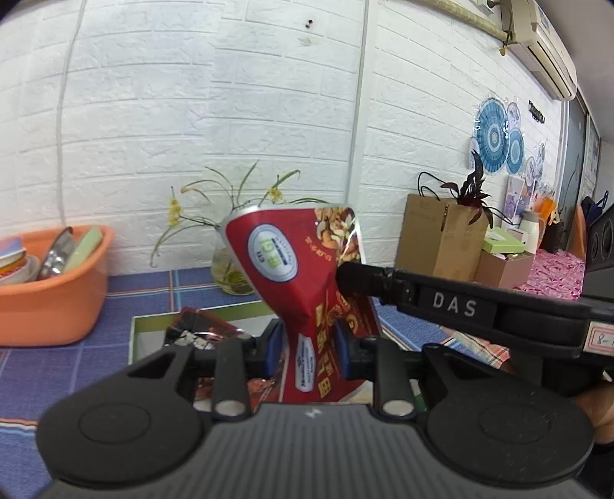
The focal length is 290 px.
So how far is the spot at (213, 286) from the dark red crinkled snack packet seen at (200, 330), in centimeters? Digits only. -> 25.6
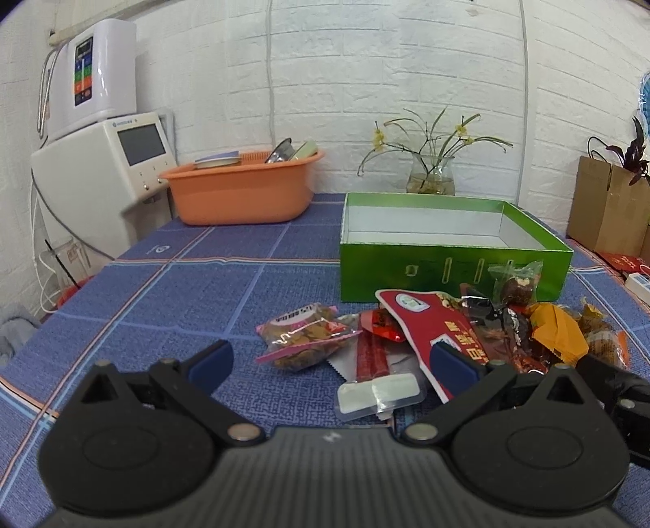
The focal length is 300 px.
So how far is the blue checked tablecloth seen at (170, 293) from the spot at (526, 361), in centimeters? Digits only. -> 39.5
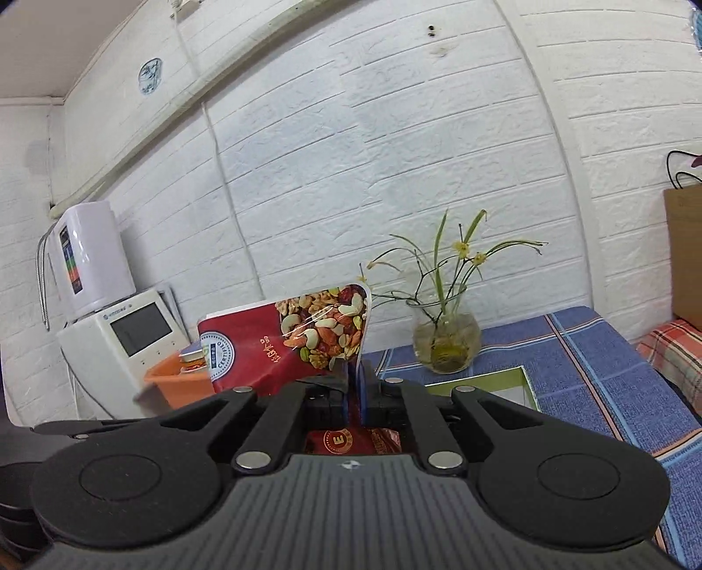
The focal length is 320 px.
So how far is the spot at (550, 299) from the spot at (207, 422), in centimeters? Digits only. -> 61.3
